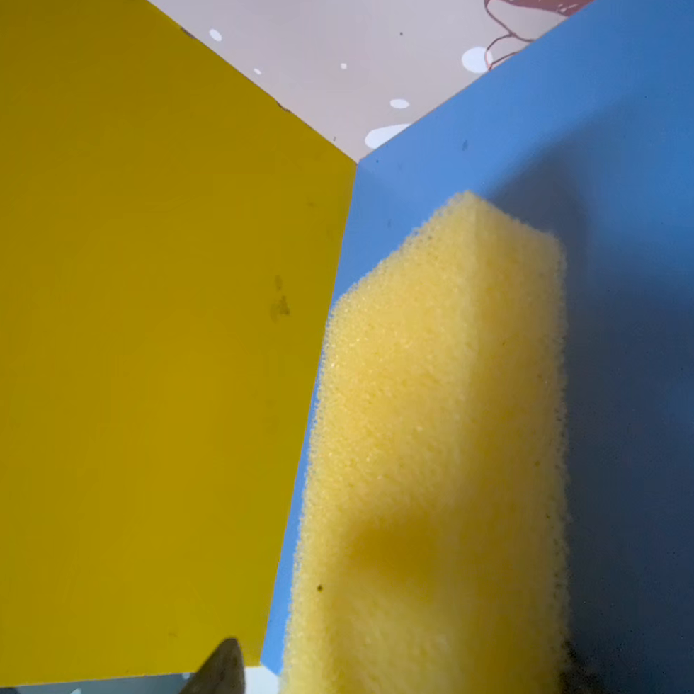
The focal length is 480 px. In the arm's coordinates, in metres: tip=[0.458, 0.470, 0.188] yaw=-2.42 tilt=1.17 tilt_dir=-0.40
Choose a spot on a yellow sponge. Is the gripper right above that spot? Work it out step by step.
Yellow sponge: at (435, 425)
Spot straight below the gripper: (387, 660)
Error right in the image ≈ 0.022 m
Error up in the image ≈ 0.038 m
Image right, in the arm's axes = (cos(yaw), sin(yaw)) = (cos(-2.42), sin(-2.42)) = (-0.751, -0.661)
Image up, in the arm's axes = (-sin(yaw), cos(yaw)) = (0.661, -0.751)
Move = error right × image right + error up × image up = 0.022 × (-0.751, -0.661) + 0.038 × (0.661, -0.751) = (0.009, -0.043) m
Target = tip + move = (0.458, 0.470) + (0.009, -0.043) = (0.467, 0.427) m
Distance to move = √(0.009² + (-0.043)²) = 0.044 m
Lined up (within 0.02 m)? 0.044 ≥ 0.02, so no
